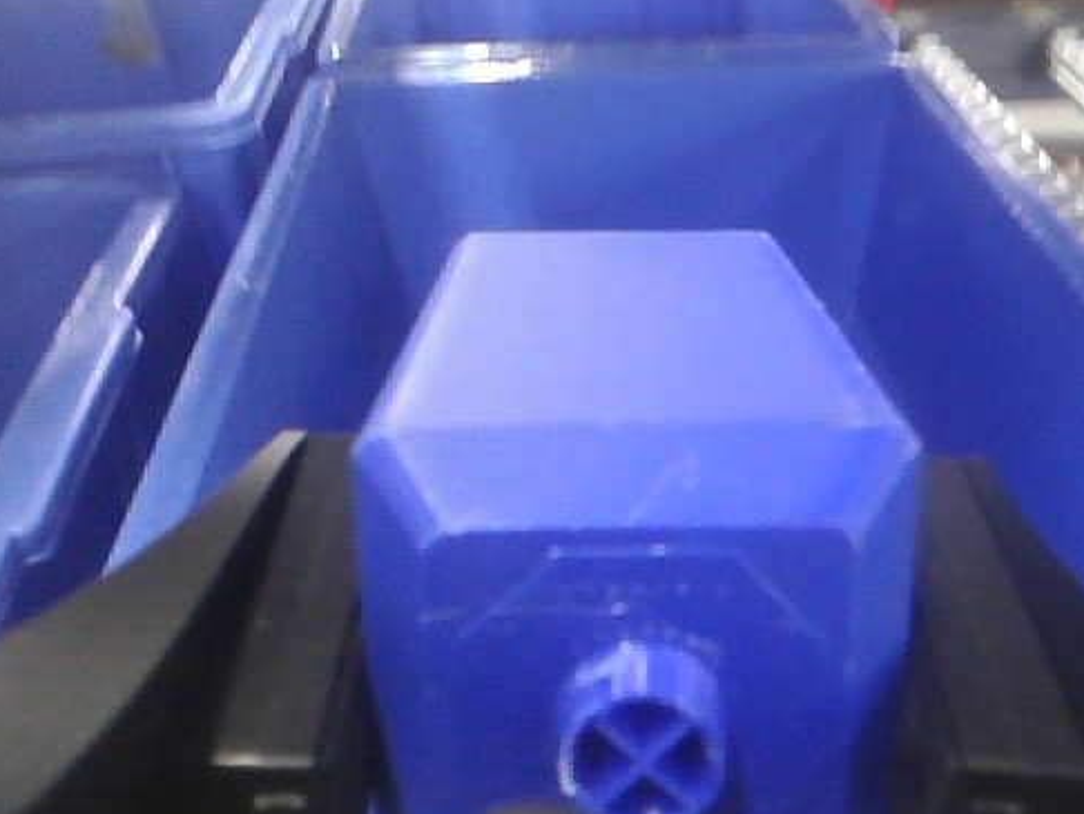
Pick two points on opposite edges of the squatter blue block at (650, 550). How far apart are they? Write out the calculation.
True size ≈ 4.1 cm
Opposite edges: (362, 550), (911, 550)
Size in pixels = 911 − 362 = 549 px
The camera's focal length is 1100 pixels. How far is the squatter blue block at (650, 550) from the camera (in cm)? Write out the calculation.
Depth = focal length × true size ÷ size in pixels = 1100 × 4.1 ÷ 549 = 8.2 cm
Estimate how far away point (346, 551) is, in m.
0.097
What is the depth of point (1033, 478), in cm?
47.5
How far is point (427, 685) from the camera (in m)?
0.078
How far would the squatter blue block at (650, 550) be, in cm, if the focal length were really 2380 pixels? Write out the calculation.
Depth = focal length × true size ÷ size in pixels = 2380 × 4.1 ÷ 549 = 17.8 cm
